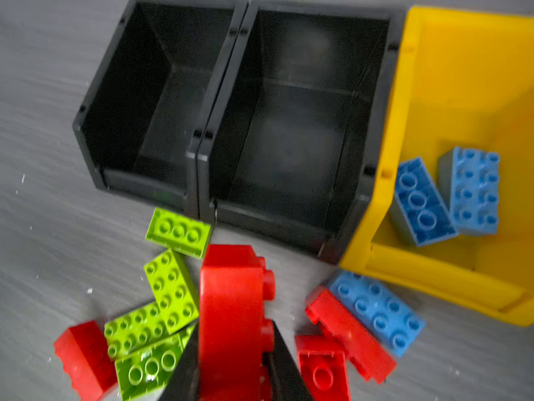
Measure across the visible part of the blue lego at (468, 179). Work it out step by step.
Actual size ≈ 6.6 cm
Endpoints: (467, 234), (469, 148)
Size in pixels = sqrt((469 - 467)^2 + (234 - 148)^2) = 86 px
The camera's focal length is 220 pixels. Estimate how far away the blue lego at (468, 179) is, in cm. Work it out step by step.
Distance = focal length * actual size / size in pixels = 220 * 6.6 / 86 = 16.9 cm
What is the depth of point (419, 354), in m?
0.179
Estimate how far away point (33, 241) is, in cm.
27.0
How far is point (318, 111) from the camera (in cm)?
23.6
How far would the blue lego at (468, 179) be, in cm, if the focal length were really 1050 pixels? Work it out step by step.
Distance = focal length * actual size / size in pixels = 1050 * 6.6 / 86 = 80.6 cm
